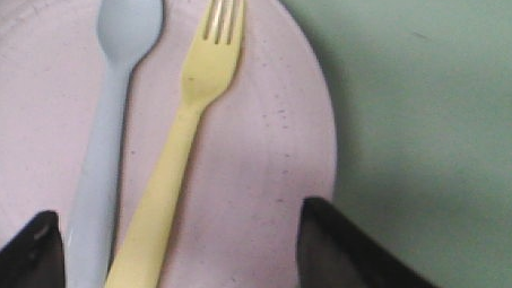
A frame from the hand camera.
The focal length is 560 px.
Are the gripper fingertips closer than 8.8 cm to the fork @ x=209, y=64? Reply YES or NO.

NO

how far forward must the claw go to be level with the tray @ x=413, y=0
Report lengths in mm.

176 mm

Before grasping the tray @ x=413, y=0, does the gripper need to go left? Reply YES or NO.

NO

